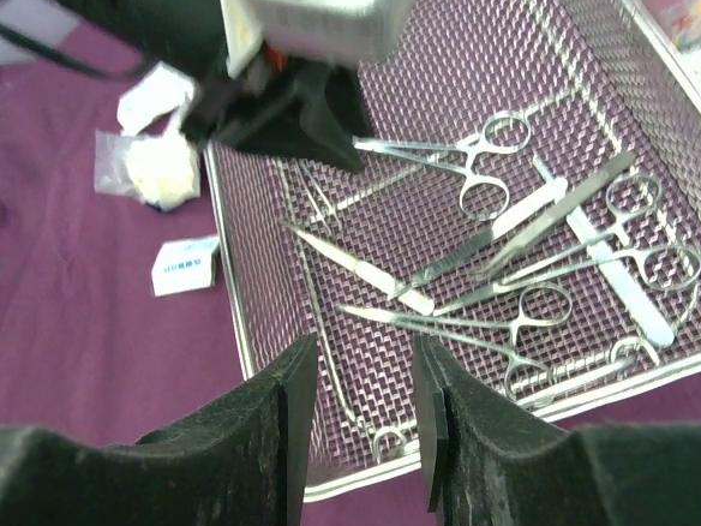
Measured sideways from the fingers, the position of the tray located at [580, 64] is 13.1 cm right.
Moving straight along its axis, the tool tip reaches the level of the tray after 20.9 cm.
